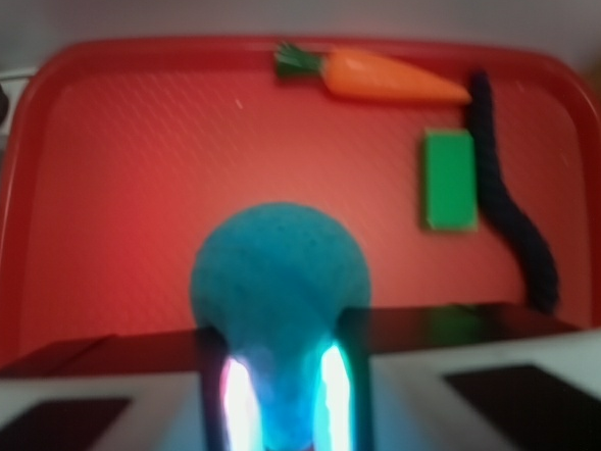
The picture puts the red tray at (129, 191) at a depth of 22 cm.
Seen from the camera, the surface at (338, 22) lies at a depth of 21 cm.
The camera sees the surface at (301, 196) at a depth of 21 cm.
The distance of the surface at (338, 22) from the red tray at (129, 191) is about 17 cm.
